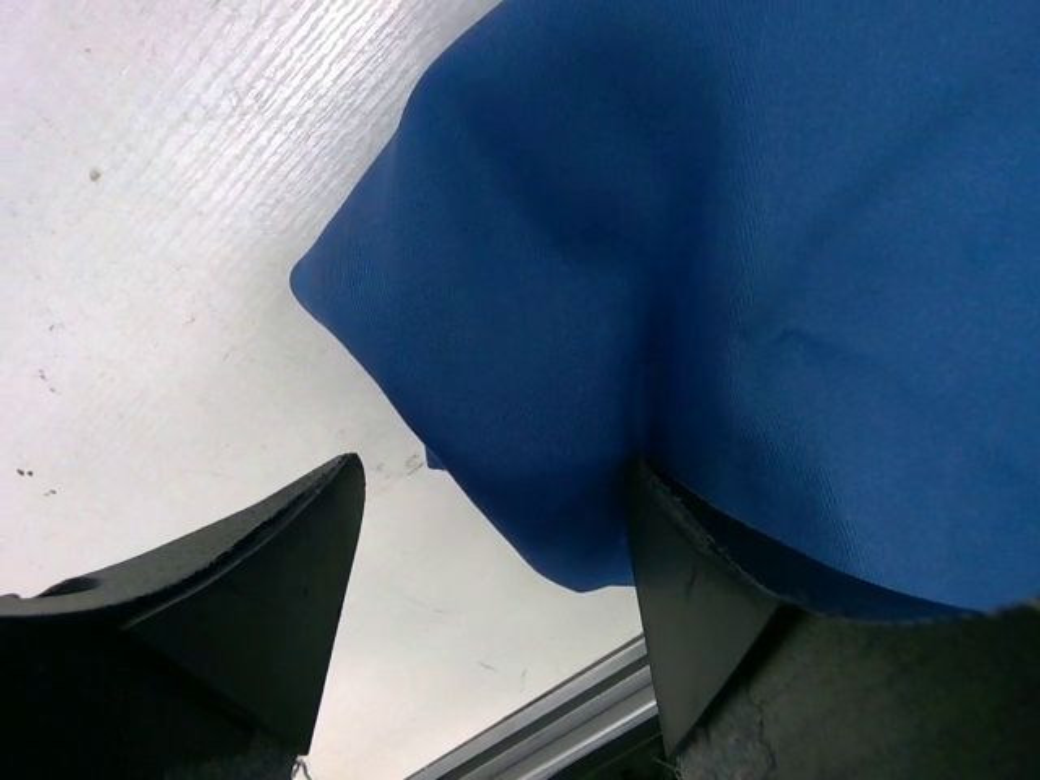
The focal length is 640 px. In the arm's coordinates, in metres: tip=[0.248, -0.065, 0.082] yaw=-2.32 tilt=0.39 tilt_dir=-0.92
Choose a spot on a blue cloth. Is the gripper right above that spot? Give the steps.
Blue cloth: at (717, 239)
Going straight down, the gripper lands at: (495, 470)
Offset right in the image ~ 0.049 m
Offset up in the image ~ 0.052 m
Image right, in the arm's axes = (cos(yaw), sin(yaw)) = (cos(-2.32), sin(-2.32)) = (-0.681, -0.732)
Image up, in the arm's axes = (-sin(yaw), cos(yaw)) = (0.732, -0.681)
Move = offset right * image right + offset up * image up = 0.049 * (-0.681, -0.732) + 0.052 * (0.732, -0.681) = (0.005, -0.071) m
Goal = tip + move = (0.248, -0.065) + (0.005, -0.071) = (0.253, -0.136) m
Distance to move = sqrt(0.005**2 + (-0.071)**2) = 0.071 m
Lined up (within 0.02 m)? 0.071 >= 0.02, so no
